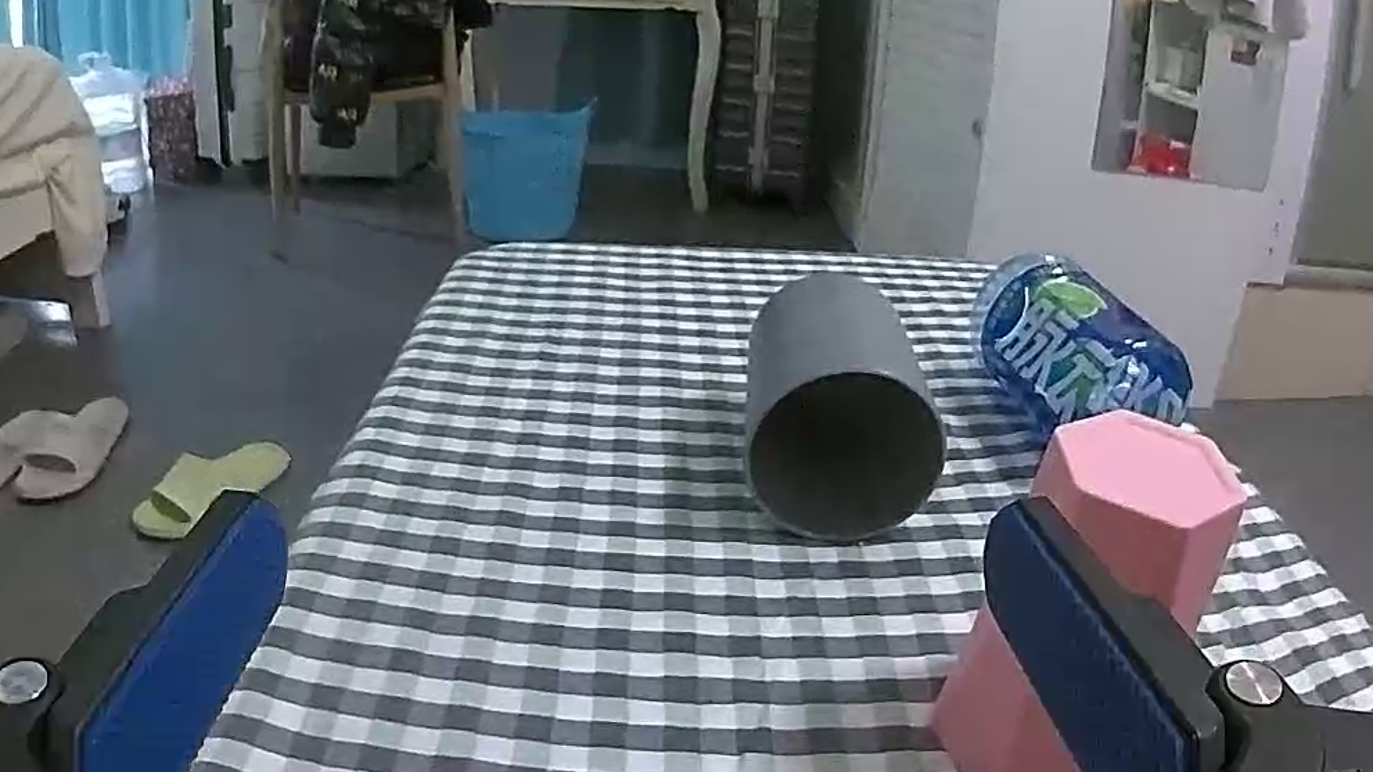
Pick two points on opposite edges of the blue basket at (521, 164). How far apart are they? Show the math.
Physical size ≈ 28.4 cm
Opposite edges: (466, 178), (580, 171)
Apparent size = √((580 - 466)² + (178 - 171)²) = 114 px
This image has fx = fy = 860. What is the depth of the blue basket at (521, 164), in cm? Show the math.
Depth = focal length · physical size / apparent size = 860 · 28.4 / 114 = 214.2 cm
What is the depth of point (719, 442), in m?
0.35
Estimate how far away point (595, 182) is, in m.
2.64
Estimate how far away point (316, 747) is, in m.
0.19
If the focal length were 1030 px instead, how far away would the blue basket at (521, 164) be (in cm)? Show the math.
Depth = focal length · physical size / apparent size = 1030 · 28.4 / 114 = 256.6 cm
